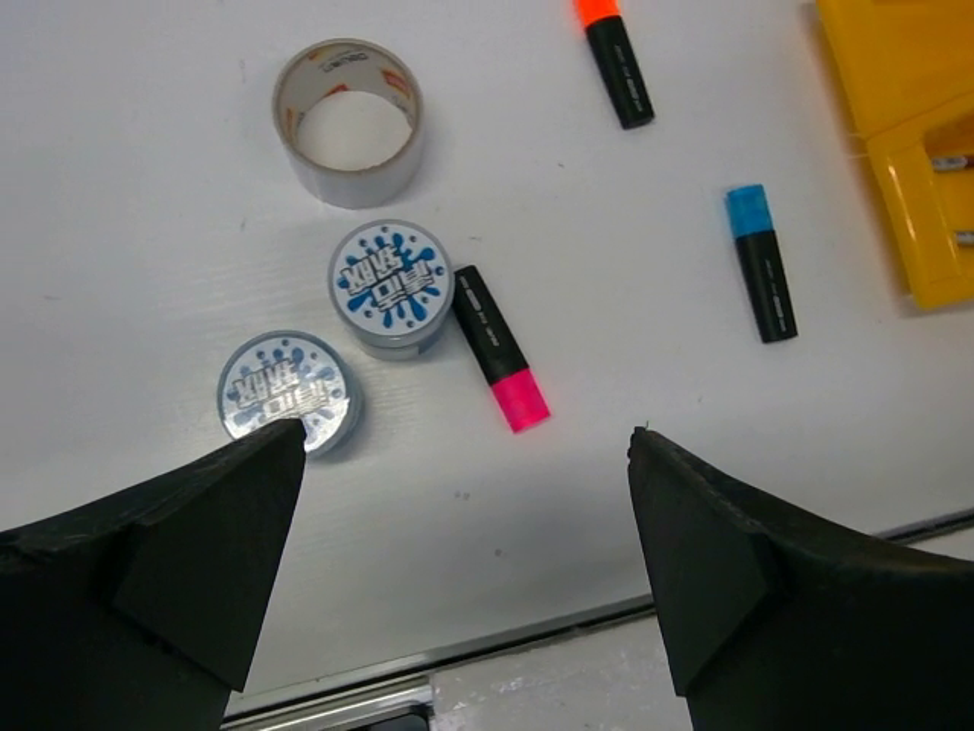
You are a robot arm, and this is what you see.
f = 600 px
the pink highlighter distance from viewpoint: 14.1in
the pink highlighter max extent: 4.1in
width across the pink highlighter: 1.0in
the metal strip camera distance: 13.1in
